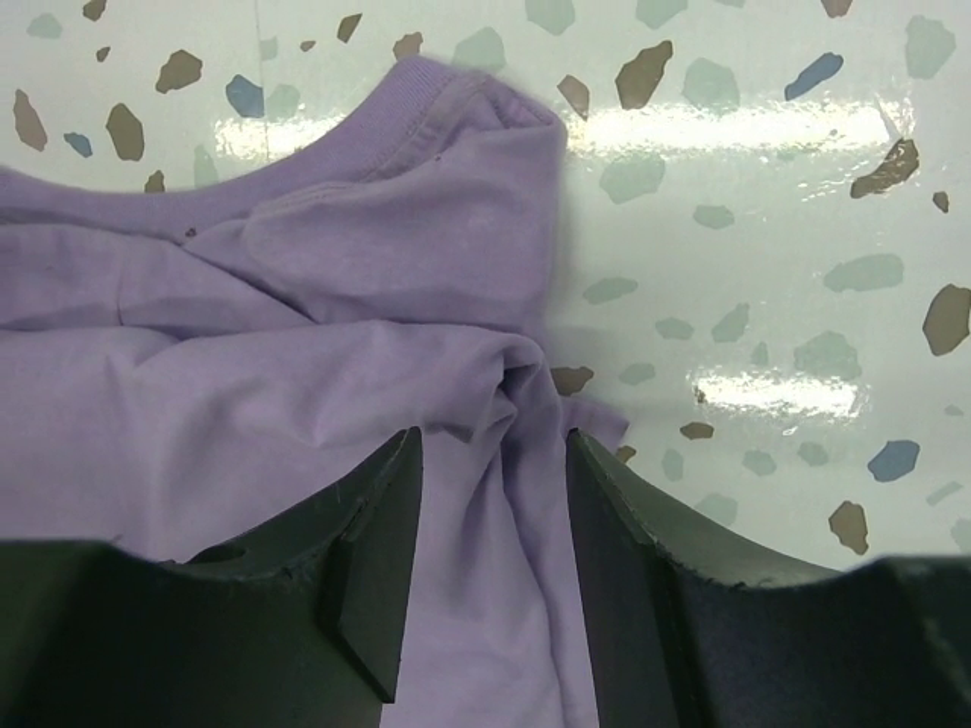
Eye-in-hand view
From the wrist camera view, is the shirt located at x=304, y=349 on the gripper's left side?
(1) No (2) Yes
2
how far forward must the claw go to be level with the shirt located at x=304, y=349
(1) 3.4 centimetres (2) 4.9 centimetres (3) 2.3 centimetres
1
